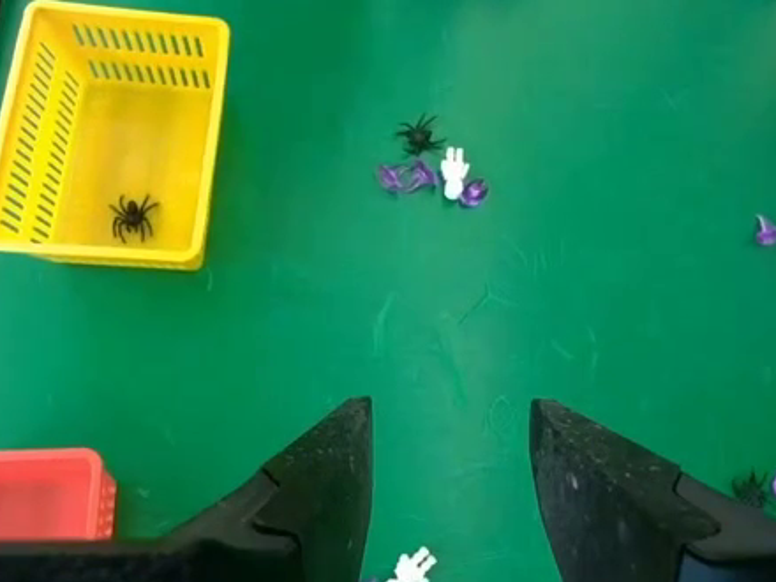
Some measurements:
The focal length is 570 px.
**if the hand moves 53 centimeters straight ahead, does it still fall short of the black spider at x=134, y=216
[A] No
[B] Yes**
[A] No

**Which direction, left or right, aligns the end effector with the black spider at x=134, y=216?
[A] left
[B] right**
[A] left

